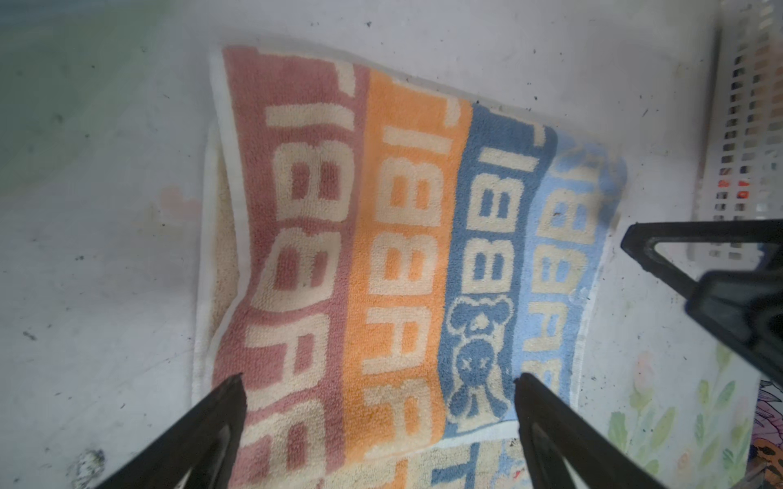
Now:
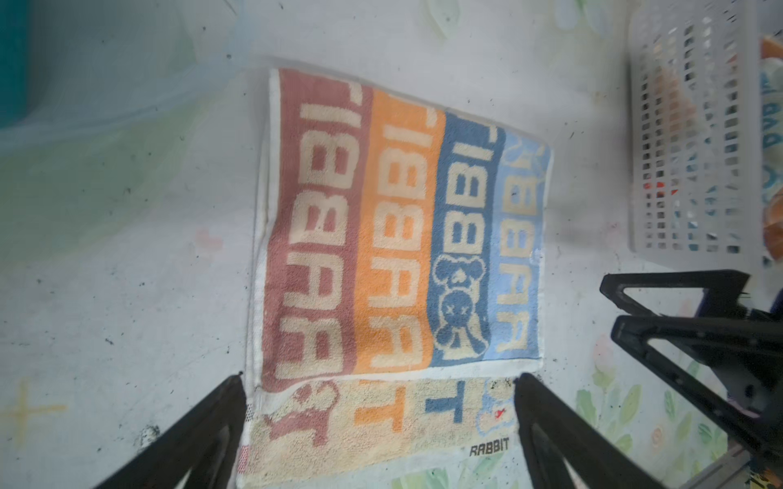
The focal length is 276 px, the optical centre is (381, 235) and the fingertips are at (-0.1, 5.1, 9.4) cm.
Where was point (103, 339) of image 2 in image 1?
[20, 332]
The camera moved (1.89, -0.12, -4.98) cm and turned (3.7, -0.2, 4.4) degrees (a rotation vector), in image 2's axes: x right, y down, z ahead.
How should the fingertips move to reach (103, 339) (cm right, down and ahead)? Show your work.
In image 1: (20, 332)
Lens distortion: small
Without the rotation = (20, 332) rotated by (-3.7, 0.2, -4.4) degrees = (22, 380)
Disparity in x = 22 - 103 = -81 px
Pixels from centre = 22 - 381 = -359 px
Depth = (focal length * move right - pixels from centre * move ahead) / disparity = (276 * 1.89 - (-359) * (-4.98)) / (-81) = (521.64 - 1787.82) / (-81) = -1266.18 / (-81) = 15.6 cm
Right of the camera: about -15.8 cm
Down from the camera: about 5.6 cm
From the fingertips = (right, down, depth) - fingertips = (-15.8, 5.6, 15.6) - (-0.1, 5.1, 9.4) = (-15.7, 0.5, 6.2) cm
Between the fingers? no
